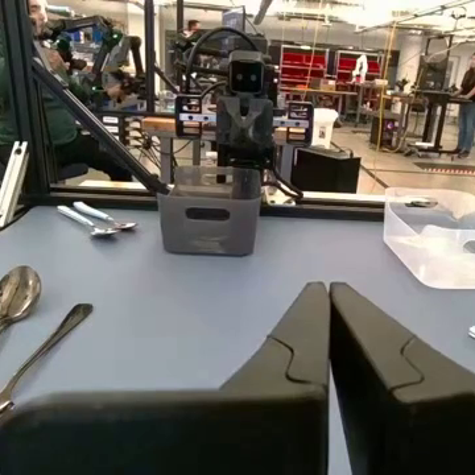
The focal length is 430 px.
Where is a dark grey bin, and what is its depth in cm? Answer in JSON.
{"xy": [210, 209], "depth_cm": 53.7}
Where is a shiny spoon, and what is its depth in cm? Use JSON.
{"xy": [16, 292], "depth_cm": 41.9}
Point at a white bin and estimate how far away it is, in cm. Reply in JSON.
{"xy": [459, 242], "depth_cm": 51.4}
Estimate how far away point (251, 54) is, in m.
0.562
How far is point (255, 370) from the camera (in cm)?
6.4
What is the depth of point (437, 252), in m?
0.522
